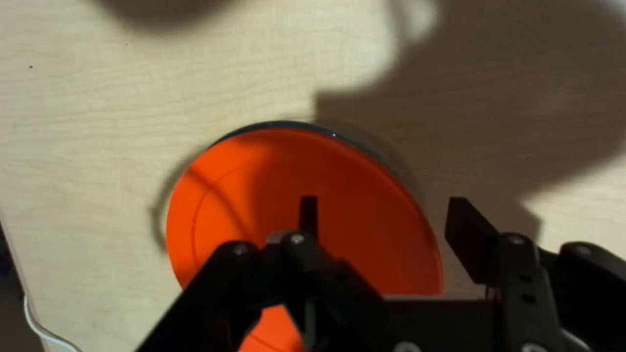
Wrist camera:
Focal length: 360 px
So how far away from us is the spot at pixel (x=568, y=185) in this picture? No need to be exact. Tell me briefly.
Around 21 cm.
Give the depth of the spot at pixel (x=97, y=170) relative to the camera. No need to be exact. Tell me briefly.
The depth is 33 cm.
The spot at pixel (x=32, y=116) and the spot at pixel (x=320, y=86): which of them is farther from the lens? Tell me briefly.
The spot at pixel (x=32, y=116) lies farther out.
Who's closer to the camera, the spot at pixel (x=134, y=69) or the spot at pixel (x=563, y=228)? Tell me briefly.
The spot at pixel (x=563, y=228) is closer to the camera.
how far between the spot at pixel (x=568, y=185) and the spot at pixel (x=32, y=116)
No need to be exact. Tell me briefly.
My estimate is 43 cm.
